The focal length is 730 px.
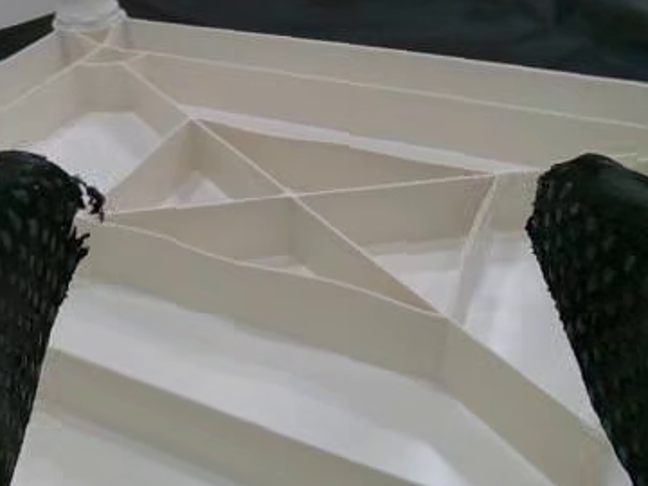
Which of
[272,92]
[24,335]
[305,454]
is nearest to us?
[24,335]

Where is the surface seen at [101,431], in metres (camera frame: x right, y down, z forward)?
(-0.070, 0.059, 0.228)

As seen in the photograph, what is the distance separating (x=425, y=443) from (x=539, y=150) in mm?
178

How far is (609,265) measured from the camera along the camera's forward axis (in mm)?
87

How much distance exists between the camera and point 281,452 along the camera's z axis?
0.20 meters

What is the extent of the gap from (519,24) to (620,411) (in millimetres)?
484

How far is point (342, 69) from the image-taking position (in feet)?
1.28

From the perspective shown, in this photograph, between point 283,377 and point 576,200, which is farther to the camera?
point 283,377

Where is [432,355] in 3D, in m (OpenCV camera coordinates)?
(0.032, 0.033, 0.227)

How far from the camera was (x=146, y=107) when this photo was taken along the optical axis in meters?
0.38

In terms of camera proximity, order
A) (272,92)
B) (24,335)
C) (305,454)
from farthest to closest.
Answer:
(272,92) → (305,454) → (24,335)

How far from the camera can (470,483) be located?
0.21m

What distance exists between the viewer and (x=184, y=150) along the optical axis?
31.7 centimetres

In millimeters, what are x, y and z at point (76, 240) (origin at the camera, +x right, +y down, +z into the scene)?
(-33, 0, 94)

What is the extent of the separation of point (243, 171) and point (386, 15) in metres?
0.31

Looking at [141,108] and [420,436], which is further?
[141,108]

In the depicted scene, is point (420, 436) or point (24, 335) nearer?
point (24, 335)

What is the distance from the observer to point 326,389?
227 mm

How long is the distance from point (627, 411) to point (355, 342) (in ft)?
0.50

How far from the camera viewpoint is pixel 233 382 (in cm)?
23.0

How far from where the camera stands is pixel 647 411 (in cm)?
8.2

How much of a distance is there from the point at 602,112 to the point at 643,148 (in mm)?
31
